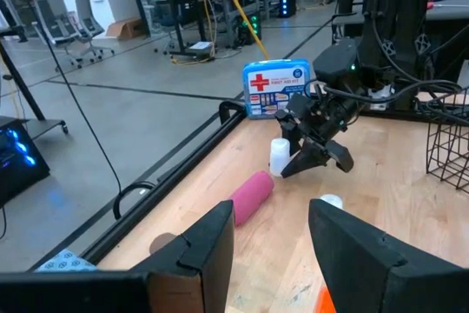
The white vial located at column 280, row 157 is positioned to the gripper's right.
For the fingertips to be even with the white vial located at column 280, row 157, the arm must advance 36.2 cm.
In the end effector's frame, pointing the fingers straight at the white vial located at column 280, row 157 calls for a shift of 4.7 cm to the right and 10.9 cm down.
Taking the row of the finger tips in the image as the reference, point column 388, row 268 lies below it.
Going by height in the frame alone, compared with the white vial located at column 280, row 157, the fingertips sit lower.
